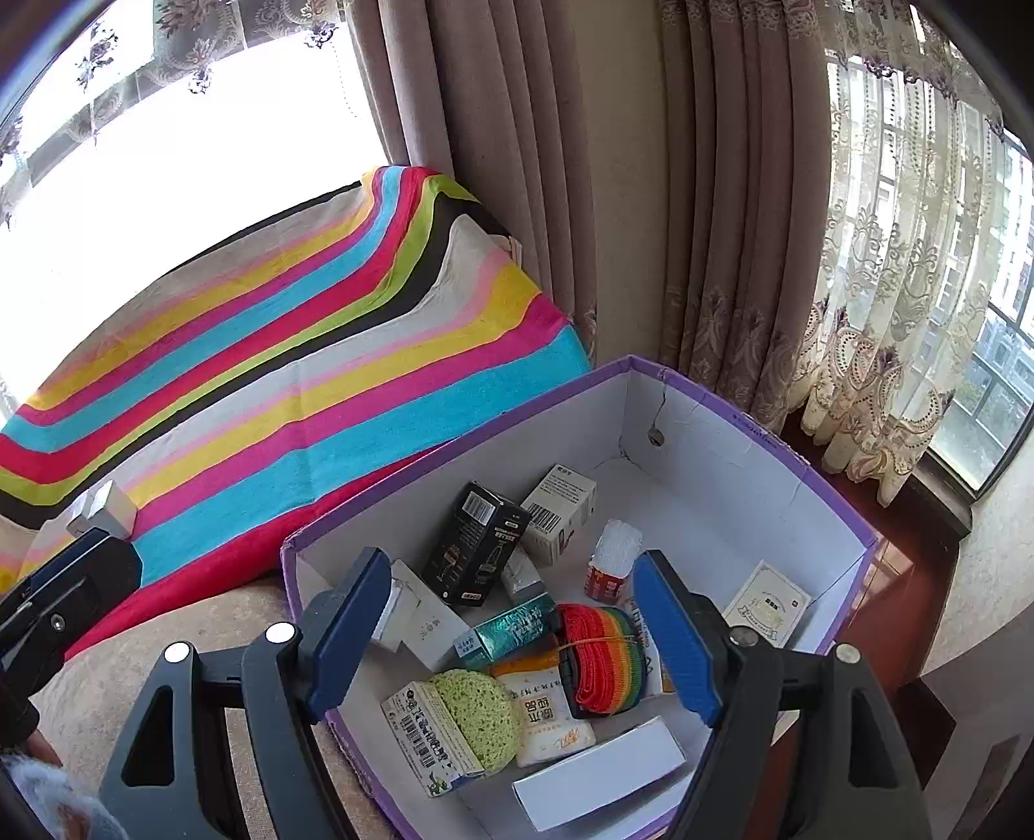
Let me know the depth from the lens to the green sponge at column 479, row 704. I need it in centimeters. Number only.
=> 21.1
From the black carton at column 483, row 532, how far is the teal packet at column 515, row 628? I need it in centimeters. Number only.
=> 6.9
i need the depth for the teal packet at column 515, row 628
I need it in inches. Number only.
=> 9.2
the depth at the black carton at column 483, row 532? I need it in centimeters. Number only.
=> 26.6
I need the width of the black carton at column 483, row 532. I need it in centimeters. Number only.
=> 5.1
